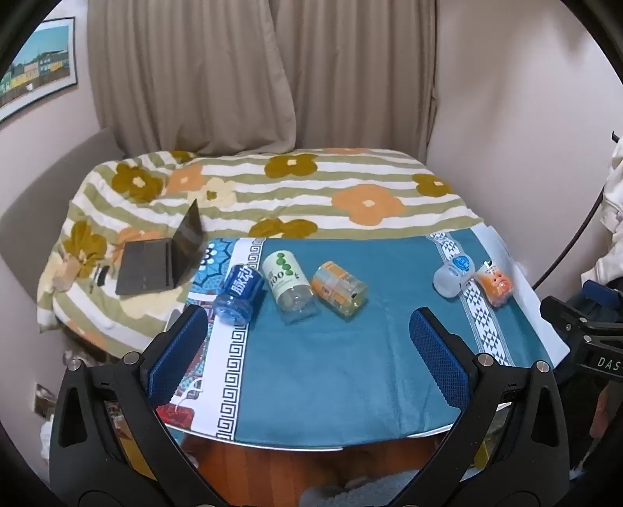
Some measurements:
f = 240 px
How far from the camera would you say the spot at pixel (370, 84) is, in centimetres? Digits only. 118.8
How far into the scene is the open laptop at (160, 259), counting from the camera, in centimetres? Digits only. 71.3
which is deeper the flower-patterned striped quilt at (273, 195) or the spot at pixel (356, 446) flower-patterned striped quilt at (273, 195)
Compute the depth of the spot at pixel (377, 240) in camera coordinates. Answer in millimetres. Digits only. 511
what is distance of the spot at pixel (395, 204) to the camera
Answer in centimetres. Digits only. 90.7
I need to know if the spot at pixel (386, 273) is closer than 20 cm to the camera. no
